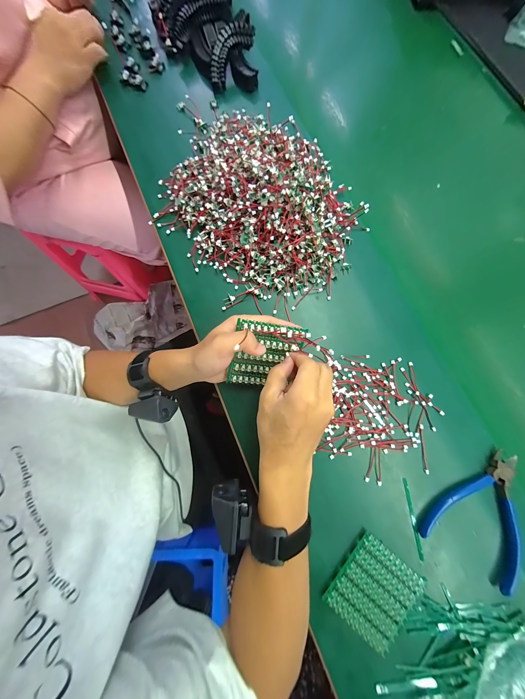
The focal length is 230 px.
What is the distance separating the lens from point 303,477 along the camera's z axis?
22.5cm

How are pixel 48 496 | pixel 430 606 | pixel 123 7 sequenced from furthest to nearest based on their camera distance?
1. pixel 123 7
2. pixel 430 606
3. pixel 48 496

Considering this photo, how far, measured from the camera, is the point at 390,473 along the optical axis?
0.289m

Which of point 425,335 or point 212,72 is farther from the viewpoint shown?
point 212,72

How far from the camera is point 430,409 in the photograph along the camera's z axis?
11.79 inches

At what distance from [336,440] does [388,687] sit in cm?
25.2

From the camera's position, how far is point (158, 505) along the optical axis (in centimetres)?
31.8

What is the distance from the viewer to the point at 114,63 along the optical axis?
16.32 inches

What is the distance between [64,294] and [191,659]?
1.427m

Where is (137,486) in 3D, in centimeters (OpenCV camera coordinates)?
(-18.2, 20.0, 33.7)

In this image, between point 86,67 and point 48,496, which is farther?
point 86,67

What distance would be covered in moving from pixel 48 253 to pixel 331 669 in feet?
3.848

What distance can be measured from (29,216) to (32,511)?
2.108 ft

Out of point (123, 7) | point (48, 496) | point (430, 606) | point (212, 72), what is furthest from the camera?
point (123, 7)

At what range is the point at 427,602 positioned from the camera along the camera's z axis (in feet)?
0.860

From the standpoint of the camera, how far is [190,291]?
342mm

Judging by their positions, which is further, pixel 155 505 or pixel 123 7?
pixel 123 7

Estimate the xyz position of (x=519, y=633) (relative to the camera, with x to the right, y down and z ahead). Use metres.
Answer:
(0.275, 0.306, 0.249)

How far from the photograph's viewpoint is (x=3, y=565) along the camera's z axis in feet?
0.581

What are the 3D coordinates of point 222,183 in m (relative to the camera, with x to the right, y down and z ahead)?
(-0.055, -0.229, 0.319)

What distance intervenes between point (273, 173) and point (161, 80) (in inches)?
14.71

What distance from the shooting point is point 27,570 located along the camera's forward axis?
19.1cm

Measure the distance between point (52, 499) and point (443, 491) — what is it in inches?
17.31
